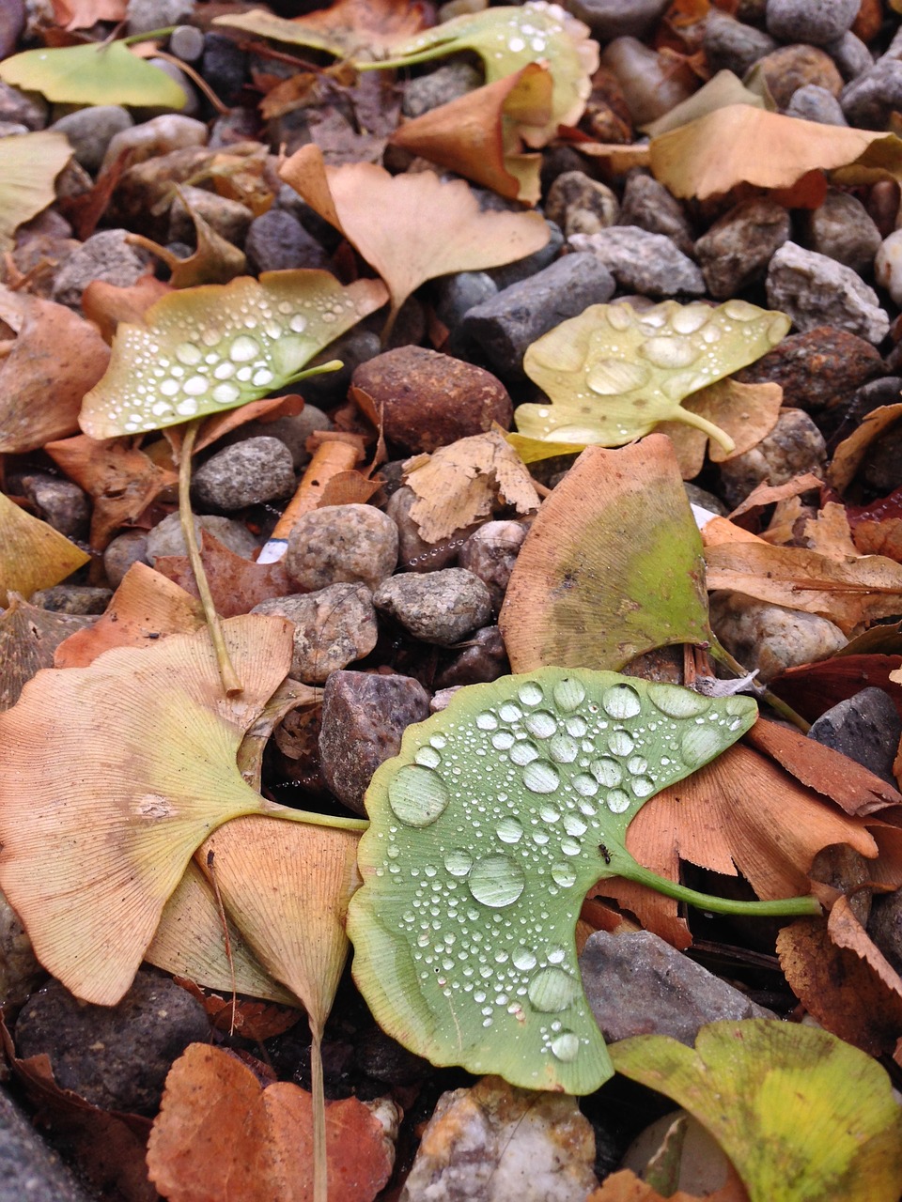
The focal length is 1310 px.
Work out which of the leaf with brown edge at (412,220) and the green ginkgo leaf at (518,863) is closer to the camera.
The green ginkgo leaf is nearer.
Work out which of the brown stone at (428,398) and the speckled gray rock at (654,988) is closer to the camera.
The speckled gray rock is nearer.
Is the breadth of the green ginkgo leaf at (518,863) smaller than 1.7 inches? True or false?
false
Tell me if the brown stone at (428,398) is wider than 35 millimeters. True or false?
false
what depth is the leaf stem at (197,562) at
That's 0.213 meters.
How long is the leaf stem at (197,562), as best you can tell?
Looks like 0.044 meters.
